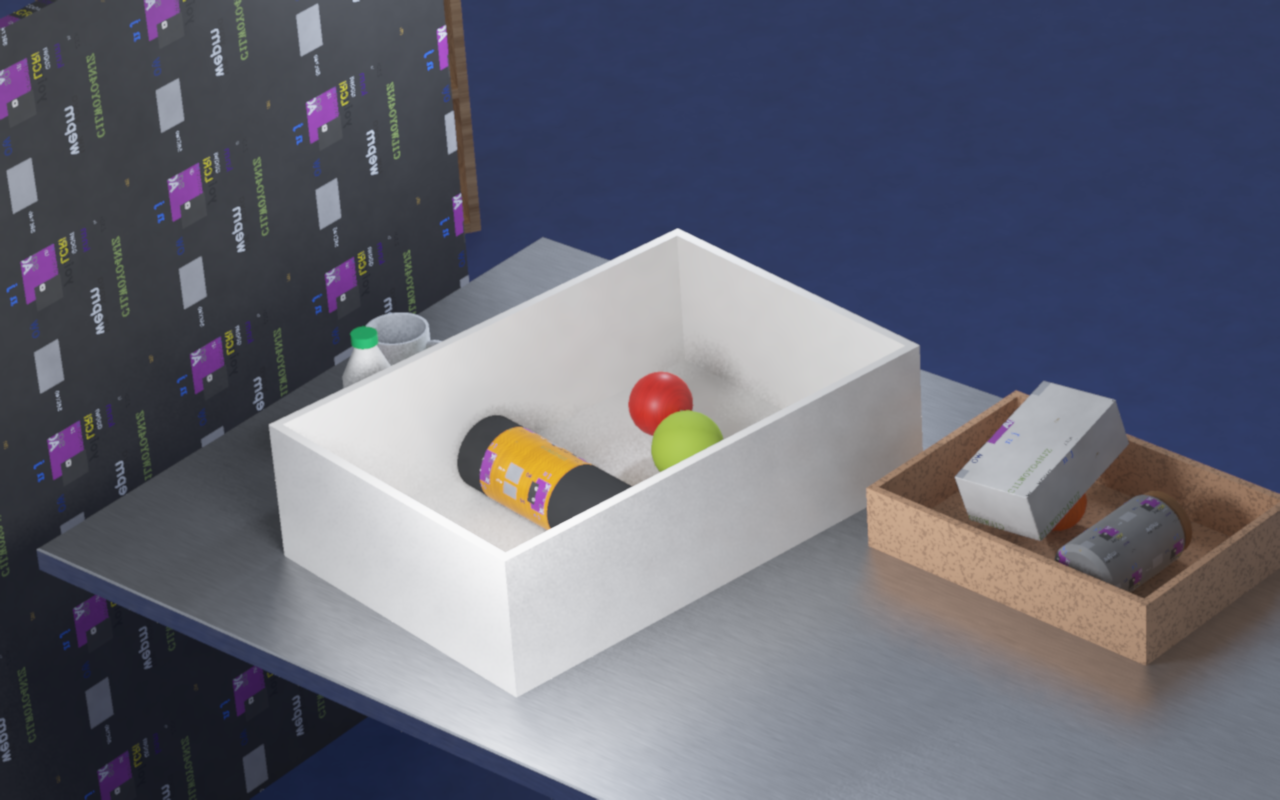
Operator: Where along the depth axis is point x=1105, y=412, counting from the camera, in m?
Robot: Depth: 4.75m.
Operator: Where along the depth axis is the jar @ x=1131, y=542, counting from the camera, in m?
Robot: It's roughly 4.66m from the lens.
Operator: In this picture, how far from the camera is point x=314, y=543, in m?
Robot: About 4.81m.
